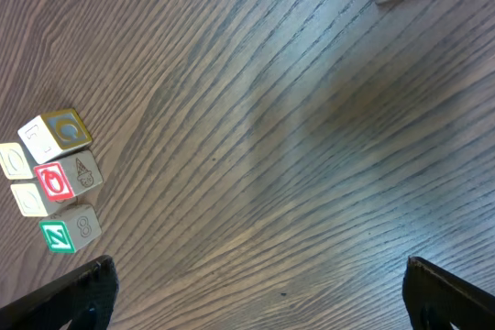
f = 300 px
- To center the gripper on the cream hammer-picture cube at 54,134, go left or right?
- Left for the cream hammer-picture cube at 54,134.
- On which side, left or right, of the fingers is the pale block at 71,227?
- I'd say left.
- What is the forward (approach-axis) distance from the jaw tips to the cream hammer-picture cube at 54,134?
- Estimated 0.129 m.
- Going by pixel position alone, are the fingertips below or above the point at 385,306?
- In the 2D image, the fingertips are above the point at 385,306.
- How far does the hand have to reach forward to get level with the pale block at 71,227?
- Around 0.132 m forward.
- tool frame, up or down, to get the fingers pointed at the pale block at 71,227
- You'd move down.
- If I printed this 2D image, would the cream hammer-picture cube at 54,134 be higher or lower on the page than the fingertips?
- The cream hammer-picture cube at 54,134 is higher in the 2D image.
